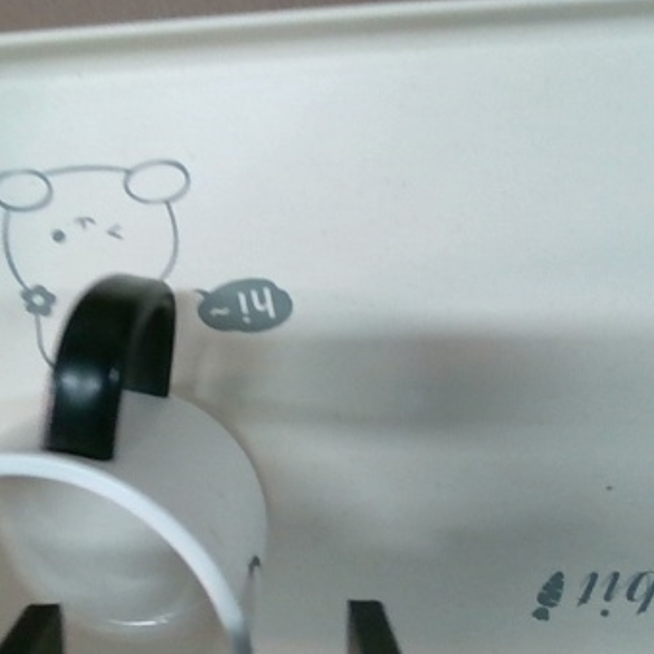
If your eyes travel down the frame, which of the black handle @ 116,347 or the white smiley cup @ 158,645 is the final one they meet?
[A] the white smiley cup
[B] the black handle
Answer:
[A]
If the photo were rotated 90 degrees clockwise, which would be further right: the white smiley cup @ 158,645 or the black handle @ 116,347?
[A] the white smiley cup
[B] the black handle
Answer:
[B]
Would a gripper entering from the right border of the photo reach the black handle @ 116,347 sooner than one entering from the left border?
[A] no
[B] yes
Answer:
[A]
